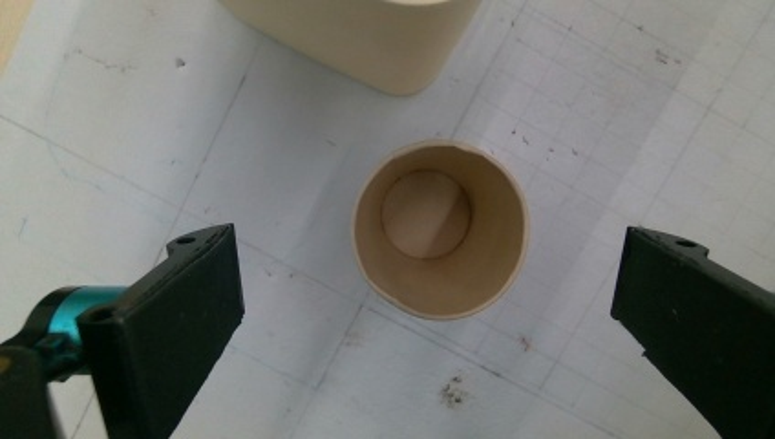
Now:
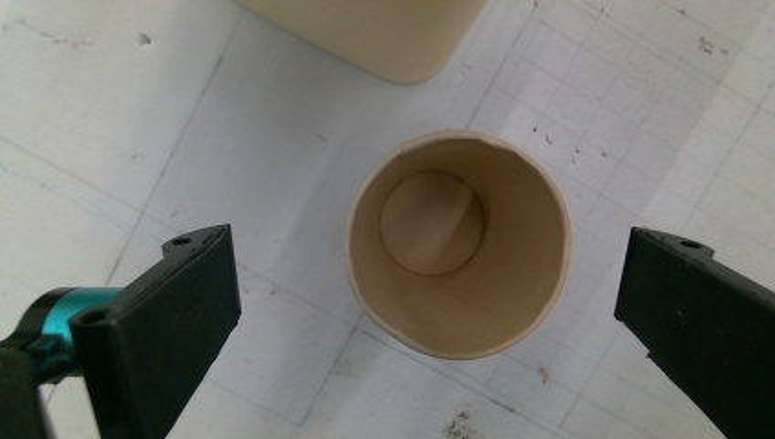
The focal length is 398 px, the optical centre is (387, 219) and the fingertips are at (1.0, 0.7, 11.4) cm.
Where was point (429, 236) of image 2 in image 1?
[424, 225]
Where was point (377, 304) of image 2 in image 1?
[380, 280]
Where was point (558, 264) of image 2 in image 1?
[520, 245]
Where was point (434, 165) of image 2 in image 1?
[425, 165]
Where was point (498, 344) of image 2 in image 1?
[472, 308]
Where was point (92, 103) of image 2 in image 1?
[137, 117]
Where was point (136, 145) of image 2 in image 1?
[174, 152]
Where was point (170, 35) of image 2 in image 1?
[201, 59]
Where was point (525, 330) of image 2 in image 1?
[493, 297]
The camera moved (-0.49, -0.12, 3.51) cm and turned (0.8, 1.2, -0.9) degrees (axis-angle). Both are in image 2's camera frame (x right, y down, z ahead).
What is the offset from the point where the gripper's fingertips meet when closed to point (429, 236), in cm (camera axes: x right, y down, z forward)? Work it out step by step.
Same point in image 1: (424, 225)
Lens distortion: small
With the camera's turn undone = (424, 225) rotated by (-0.8, -1.2, 0.9) degrees = (415, 231)
Parallax in x = 415 - 429 = -14 px
Pixels from centre = 415 - 387 = 28 px
Depth = (focal length × move right - pixels from centre × move ahead) / parallax = (398 × (-0.49) - 28 × 3.51) / (-14) = (-195.02 - 98.28) / (-14) = -293.3 / (-14) = 20.9 cm
Right of the camera = (x - centre x) × depth / focal length = (429 - 387) × 20.9 / 398 = 2.2 cm
Down from the camera = (y - centre y) × depth / focal length = (236 - 219) × 20.9 / 398 = 0.9 cm
Offset = (right, down, depth) - fingertips = (2.2, 0.9, 20.9) - (1.0, 0.7, 11.4) = (1.2, 0.2, 9.5) cm
Would closing now pinch that exact spot? no
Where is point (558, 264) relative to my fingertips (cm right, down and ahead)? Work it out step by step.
Same point in image 1: (520, 245)
Lens distortion: small
With the camera's turn undone = (520, 245) rotated by (-0.8, -1.2, 0.9) degrees = (510, 252)
Parallax in x = 510 - 558 = -48 px
Pixels from centre = 510 - 387 = 123 px
Depth = (focal length × move right - pixels from centre × move ahead) / parallax = (398 × (-0.49) - 123 × 3.51) / (-48) = (-195.02 - 431.73) / (-48) = -626.75 / (-48) = 13.1 cm
Right of the camera = (x - centre x) × depth / focal length = (558 - 387) × 13.1 / 398 = 5.6 cm
Down from the camera = (y - centre y) × depth / focal length = (264 - 219) × 13.1 / 398 = 1.5 cm
Offset = (right, down, depth) - fingertips = (5.6, 1.5, 13.1) - (1.0, 0.7, 11.4) = (4.6, 0.8, 1.7) cm
Would closing now pinch that exact spot? maybe
